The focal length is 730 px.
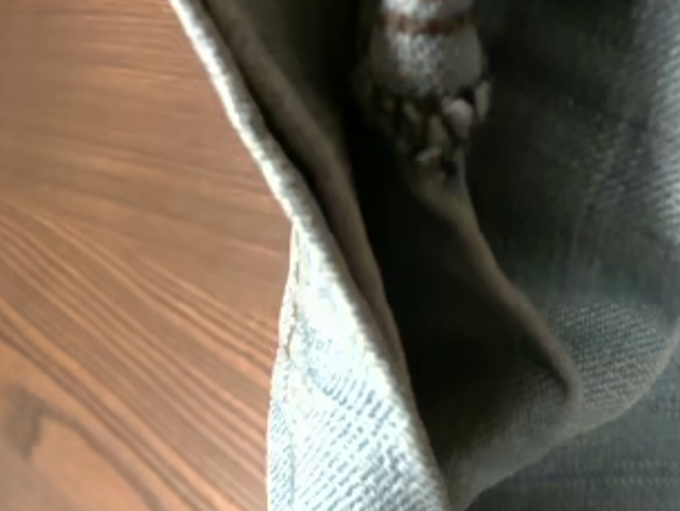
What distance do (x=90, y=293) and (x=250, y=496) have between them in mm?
150

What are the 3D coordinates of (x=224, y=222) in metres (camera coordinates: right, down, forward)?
(-0.051, -0.015, 0.323)

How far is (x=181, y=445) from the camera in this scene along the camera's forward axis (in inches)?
13.31

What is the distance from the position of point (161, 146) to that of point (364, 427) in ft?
0.994

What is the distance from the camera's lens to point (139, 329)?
36.1 centimetres

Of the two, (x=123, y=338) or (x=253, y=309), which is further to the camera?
(x=123, y=338)

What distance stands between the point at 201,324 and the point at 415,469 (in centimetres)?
26.9

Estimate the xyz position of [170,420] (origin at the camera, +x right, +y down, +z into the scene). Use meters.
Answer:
(-0.080, 0.078, 0.343)

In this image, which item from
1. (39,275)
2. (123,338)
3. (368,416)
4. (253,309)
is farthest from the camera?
(39,275)

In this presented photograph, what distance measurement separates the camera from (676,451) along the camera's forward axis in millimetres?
180

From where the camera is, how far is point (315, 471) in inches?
2.92

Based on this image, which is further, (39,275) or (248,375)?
(39,275)

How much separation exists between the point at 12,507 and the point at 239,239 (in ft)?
0.833

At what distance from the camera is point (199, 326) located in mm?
332

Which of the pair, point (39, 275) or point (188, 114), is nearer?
point (188, 114)

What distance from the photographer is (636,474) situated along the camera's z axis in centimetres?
18.2

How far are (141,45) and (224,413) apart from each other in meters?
0.187

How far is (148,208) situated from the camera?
35.9 centimetres

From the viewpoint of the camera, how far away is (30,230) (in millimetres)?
432

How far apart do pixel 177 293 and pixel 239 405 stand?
6.4 cm

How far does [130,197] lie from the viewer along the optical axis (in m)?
0.369

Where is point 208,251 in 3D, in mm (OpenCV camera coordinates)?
(-59, -2, 329)

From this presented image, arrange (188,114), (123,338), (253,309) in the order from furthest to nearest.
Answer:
(123,338) → (188,114) → (253,309)
